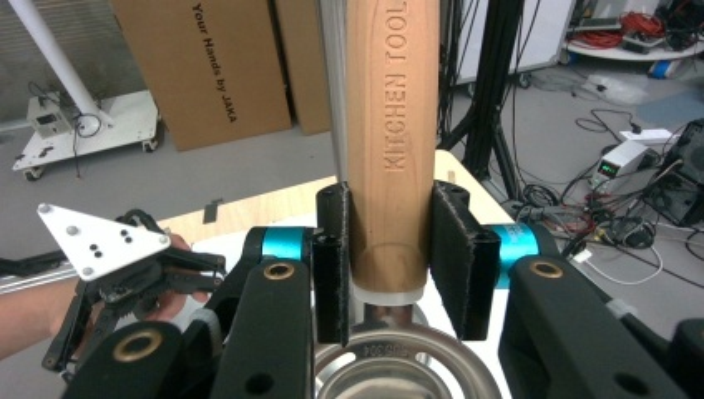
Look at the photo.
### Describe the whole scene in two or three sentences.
A black two-fingered gripper with blue bands holds a wooden handle stamped with the words KITCHEN TOOL, above a round metal piece. Behind it is a light wooden table, and a person's hand is near a black device with a white triangular plate on the left. The background shows a grey floor with cardboard, black stands and a tangle of cables and electronics.

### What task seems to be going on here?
Gripping a kitchen utensil

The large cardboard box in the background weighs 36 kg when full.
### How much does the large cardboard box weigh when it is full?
It weighs 36 kg when full.

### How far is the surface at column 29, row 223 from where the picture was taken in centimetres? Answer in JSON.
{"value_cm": 160.8}

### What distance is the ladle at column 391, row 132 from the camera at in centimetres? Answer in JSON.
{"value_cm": 9.3}

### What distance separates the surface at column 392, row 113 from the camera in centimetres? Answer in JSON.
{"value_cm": 9.2}

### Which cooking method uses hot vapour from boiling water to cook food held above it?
Steaming

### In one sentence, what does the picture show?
A gripper is holding a kitchen utensil by its wooden handle in a cluttered lab-like room.

